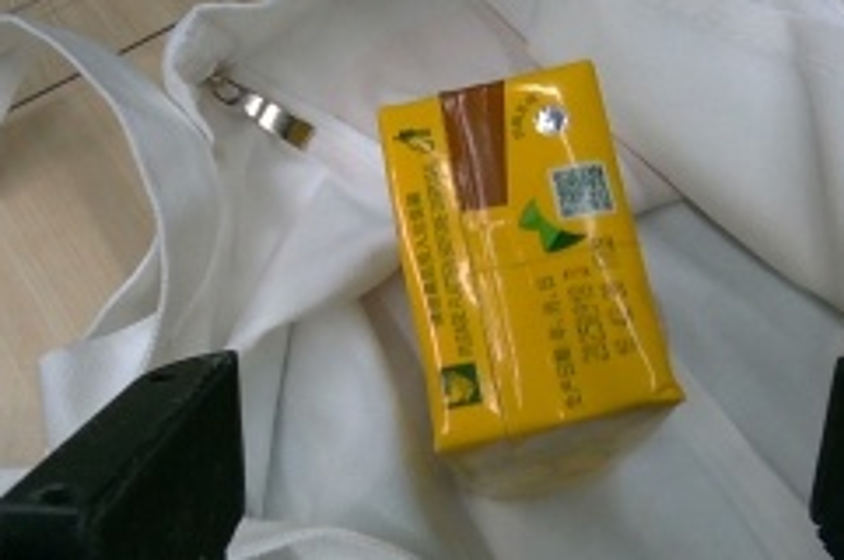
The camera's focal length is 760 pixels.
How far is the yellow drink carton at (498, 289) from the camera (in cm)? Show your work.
Real span ≈ 3.9 cm
Edge pixels: (413, 311), (644, 253)
Apparent span = √((644 − 413)² + (311 − 253)²) = 238 px
Distance = focal length × real span / apparent span = 760 × 3.9 / 238 = 12.5 cm
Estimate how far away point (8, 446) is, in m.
0.23
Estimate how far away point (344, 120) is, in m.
0.24
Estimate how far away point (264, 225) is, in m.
0.23
